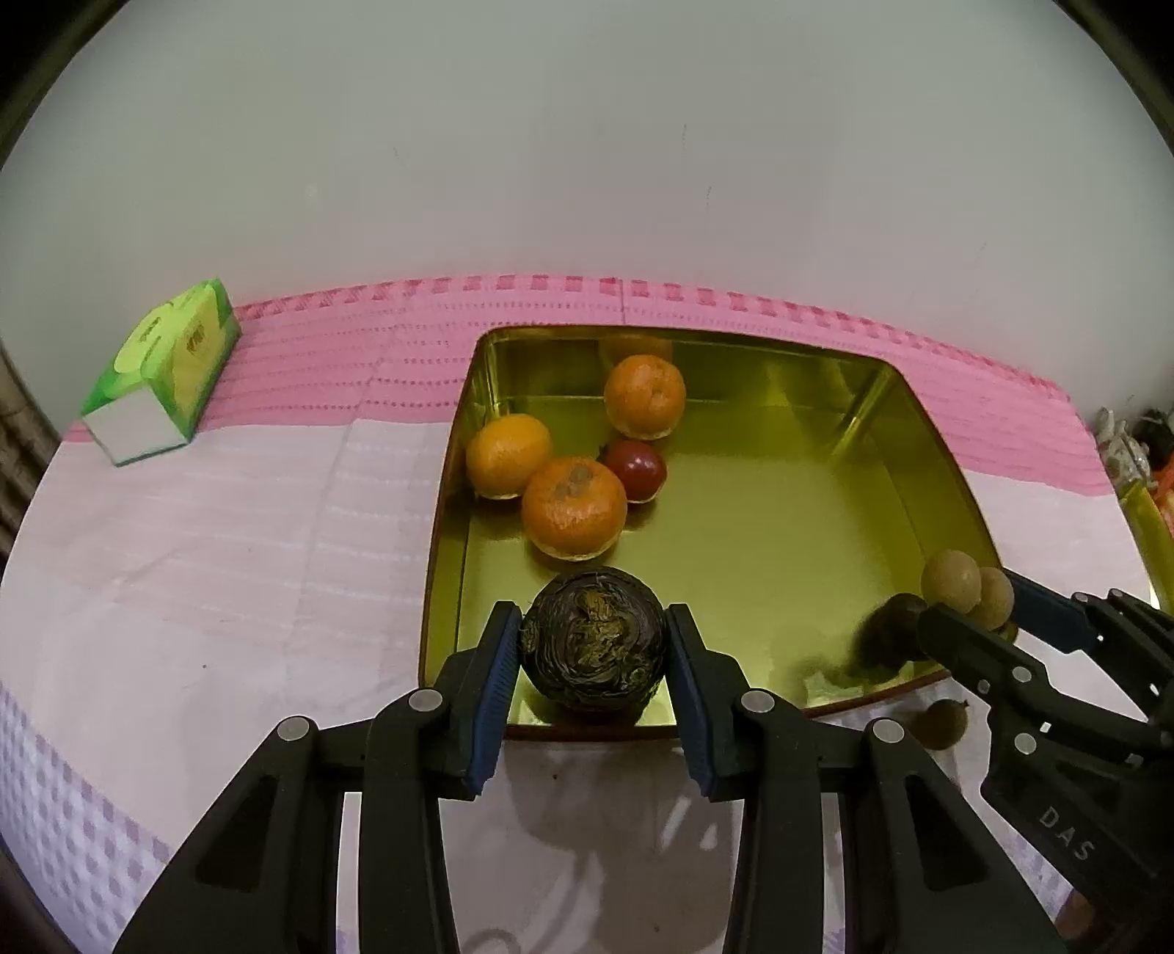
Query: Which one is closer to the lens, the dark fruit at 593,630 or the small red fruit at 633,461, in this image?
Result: The dark fruit.
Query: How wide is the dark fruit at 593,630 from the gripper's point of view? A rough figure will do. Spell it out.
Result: Four centimetres.
